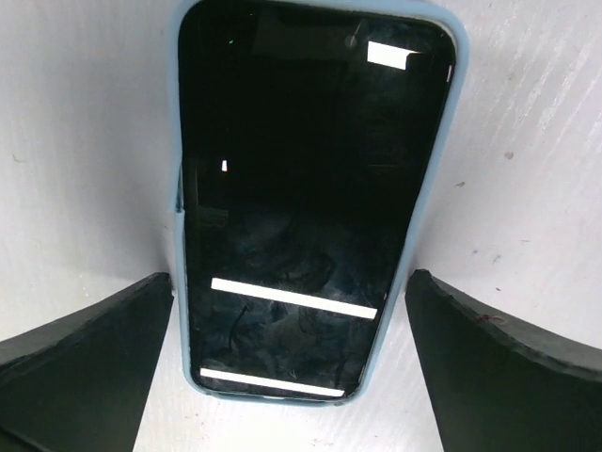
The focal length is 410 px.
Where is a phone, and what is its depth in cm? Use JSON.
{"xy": [316, 84], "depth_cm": 10.6}
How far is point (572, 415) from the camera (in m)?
0.063
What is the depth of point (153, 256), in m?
0.145
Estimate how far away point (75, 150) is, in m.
0.124
